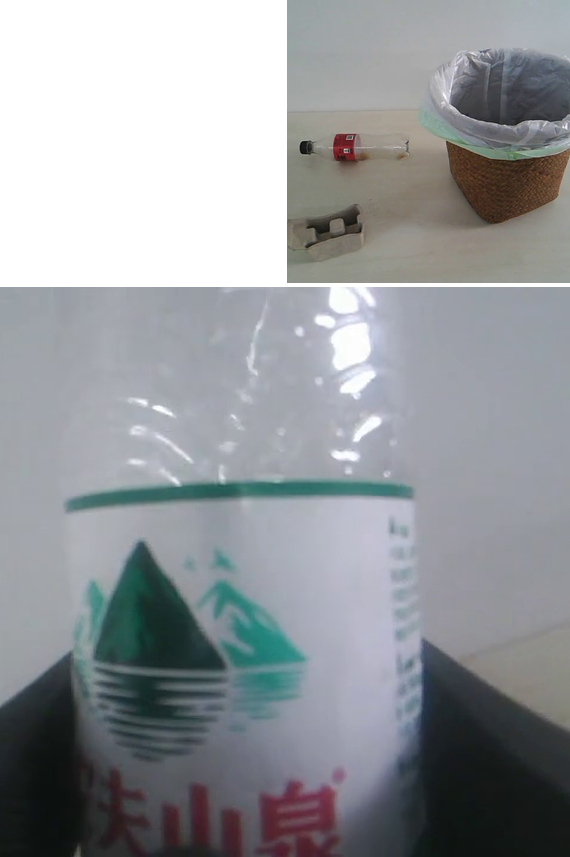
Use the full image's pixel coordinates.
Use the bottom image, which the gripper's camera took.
- Give me the range from the camera to the surface at [435, 307]. No need to be exact.
- 371 mm
- Where along the depth axis is the surface at [521, 344], counting from the camera? No need to be exact.
- 394 mm
- Give an estimate of the distance between the surface at [521, 344] and the surface at [435, 307]. No need to be exact.
- 68 mm
- From the surface at [544, 481], how far is the surface at [450, 446]? No need to be exact.
- 101 mm
- What is the distance between the camera and the surface at [544, 597]? No need to be exact.
- 573 mm
